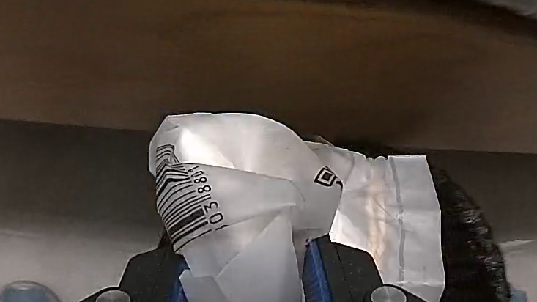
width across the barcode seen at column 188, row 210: 14 millimetres
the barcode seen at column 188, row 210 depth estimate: 97 millimetres
